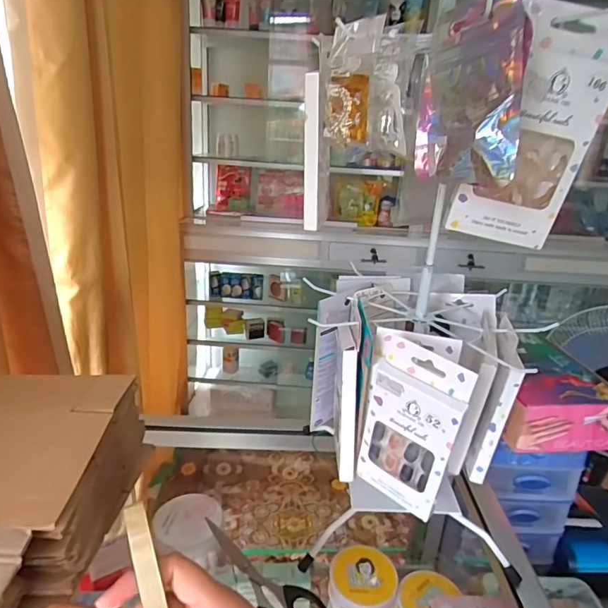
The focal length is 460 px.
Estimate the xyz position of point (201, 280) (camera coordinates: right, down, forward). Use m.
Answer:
(-0.481, -0.111, 2.158)

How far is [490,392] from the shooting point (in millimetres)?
396

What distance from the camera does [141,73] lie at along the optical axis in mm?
1280

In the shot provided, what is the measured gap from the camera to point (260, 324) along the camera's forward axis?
198.1 cm

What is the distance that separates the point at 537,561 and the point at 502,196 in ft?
1.882

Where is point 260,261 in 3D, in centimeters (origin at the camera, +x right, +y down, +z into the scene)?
(-17.6, -17.4, 187.2)

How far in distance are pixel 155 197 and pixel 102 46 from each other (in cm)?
48.6

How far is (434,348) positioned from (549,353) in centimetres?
38.3

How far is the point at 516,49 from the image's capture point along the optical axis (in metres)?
0.231

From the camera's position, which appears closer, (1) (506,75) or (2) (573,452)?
(1) (506,75)

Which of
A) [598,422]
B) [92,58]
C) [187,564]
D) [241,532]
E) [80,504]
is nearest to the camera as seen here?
[187,564]

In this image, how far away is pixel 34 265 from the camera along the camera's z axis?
34.39 inches

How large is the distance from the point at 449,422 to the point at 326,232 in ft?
4.907

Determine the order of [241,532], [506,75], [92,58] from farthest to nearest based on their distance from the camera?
[241,532] → [92,58] → [506,75]

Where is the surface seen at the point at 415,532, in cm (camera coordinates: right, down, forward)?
(16.9, 34.6, 70.8)

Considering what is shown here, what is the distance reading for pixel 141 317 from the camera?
148.0cm

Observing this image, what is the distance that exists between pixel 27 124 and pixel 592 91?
1062 millimetres

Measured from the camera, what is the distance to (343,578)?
574 millimetres

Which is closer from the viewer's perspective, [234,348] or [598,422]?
[598,422]

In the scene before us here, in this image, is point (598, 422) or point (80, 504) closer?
point (80, 504)

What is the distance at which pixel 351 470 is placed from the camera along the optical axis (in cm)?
39.5

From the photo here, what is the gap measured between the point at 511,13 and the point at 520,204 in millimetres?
125

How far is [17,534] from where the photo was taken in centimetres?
34.1
